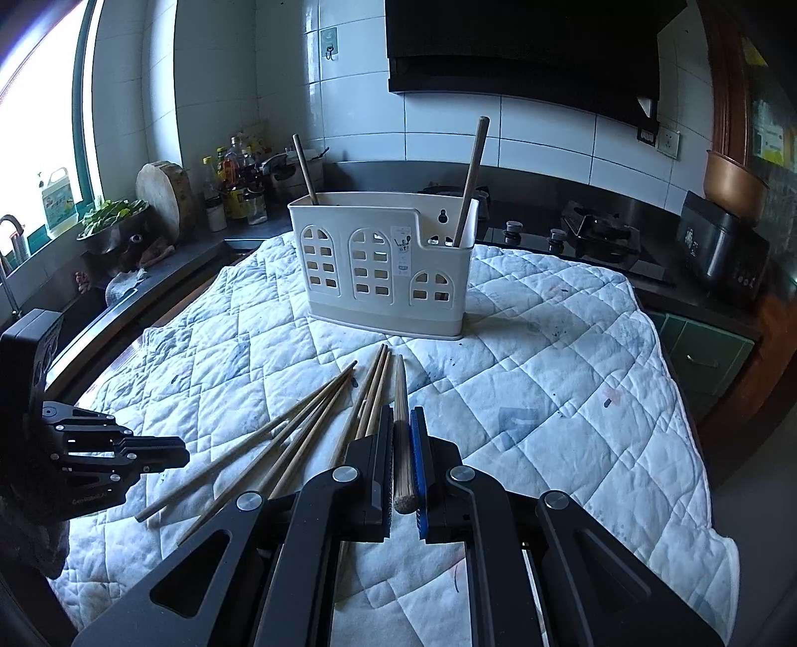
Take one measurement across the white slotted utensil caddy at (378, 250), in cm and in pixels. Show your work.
Physical span ≈ 15.5 cm
Opposite edges: (372, 329), (384, 192)
Span in pixels = √((384 − 372)² + (329 − 192)²) = 138 px
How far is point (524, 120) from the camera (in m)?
0.75
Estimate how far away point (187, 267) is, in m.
0.64
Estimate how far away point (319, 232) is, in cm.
29.4
